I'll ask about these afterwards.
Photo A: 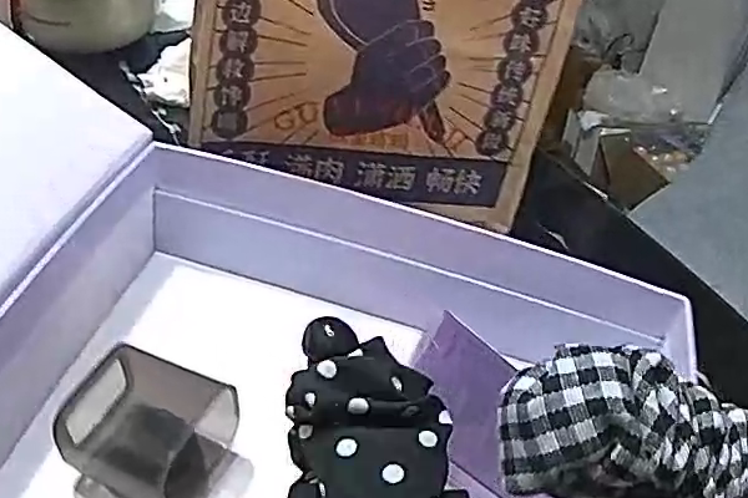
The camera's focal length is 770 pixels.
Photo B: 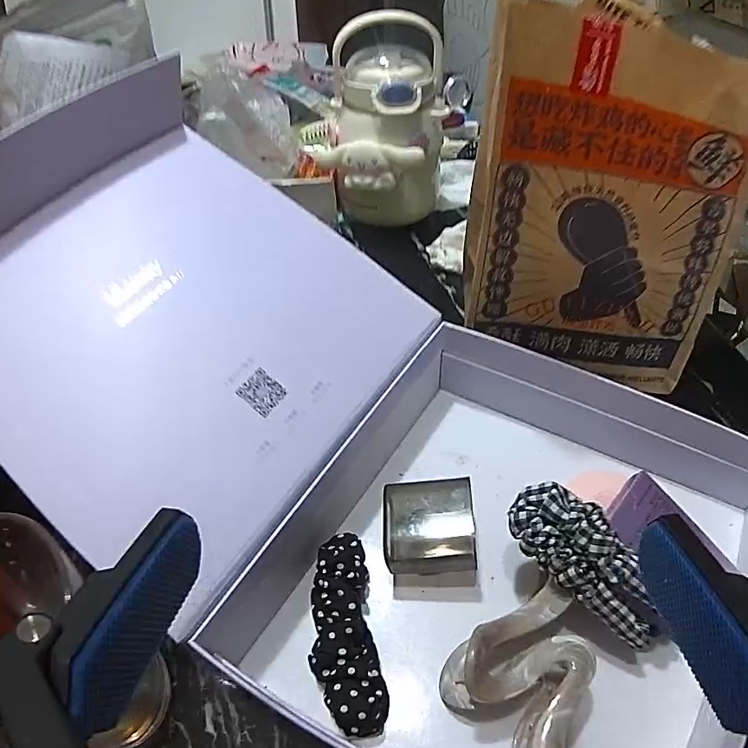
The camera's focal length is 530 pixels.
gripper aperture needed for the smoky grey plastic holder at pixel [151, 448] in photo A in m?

0.053

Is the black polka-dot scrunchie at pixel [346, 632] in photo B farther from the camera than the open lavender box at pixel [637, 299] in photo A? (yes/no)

No

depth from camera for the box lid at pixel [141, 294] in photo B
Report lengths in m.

0.240

